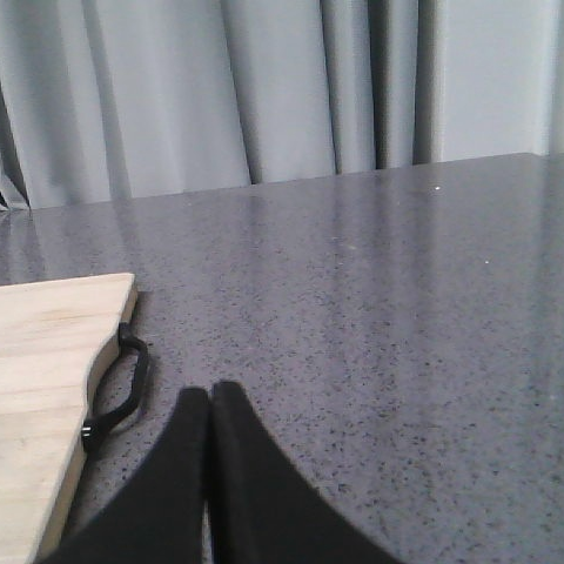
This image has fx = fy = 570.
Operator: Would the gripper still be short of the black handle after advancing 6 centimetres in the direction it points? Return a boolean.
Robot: True
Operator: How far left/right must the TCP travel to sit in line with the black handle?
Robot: My estimate is 5.5 centimetres to the left.
